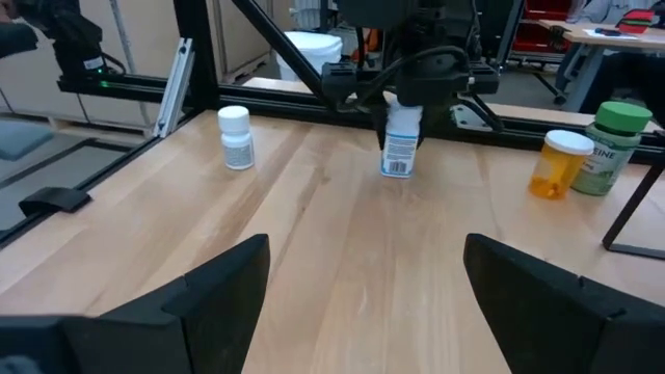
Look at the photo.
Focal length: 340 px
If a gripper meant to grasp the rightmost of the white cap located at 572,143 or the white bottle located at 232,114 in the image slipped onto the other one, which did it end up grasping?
The white bottle.

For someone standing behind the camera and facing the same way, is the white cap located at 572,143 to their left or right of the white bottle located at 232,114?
Right.

